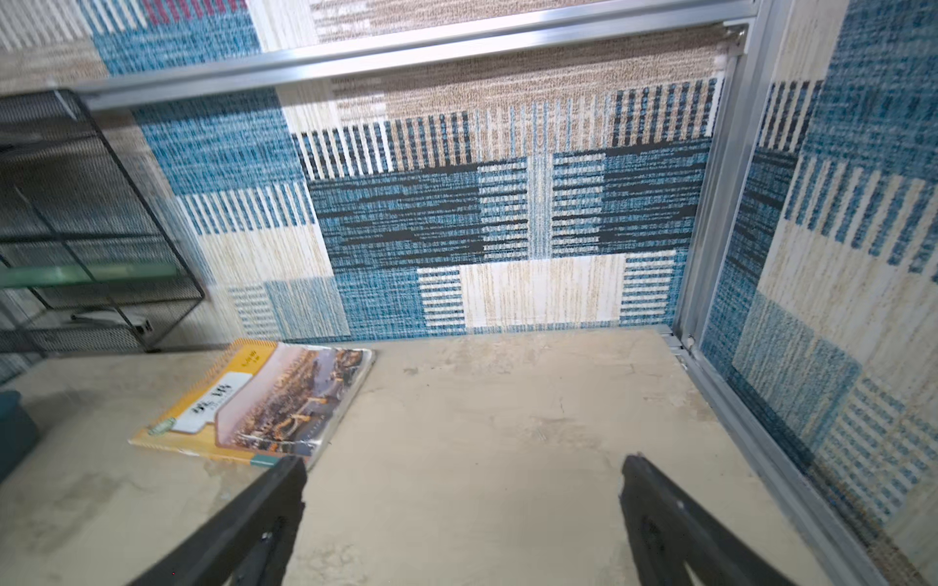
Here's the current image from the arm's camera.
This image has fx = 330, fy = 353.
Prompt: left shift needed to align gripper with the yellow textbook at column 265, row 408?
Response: Yes.

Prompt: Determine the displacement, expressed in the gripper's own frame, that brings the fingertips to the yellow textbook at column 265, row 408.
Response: Left 10.6 inches, down 9.5 inches, forward 10.4 inches.

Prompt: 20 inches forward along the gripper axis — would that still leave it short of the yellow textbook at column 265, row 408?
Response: No.

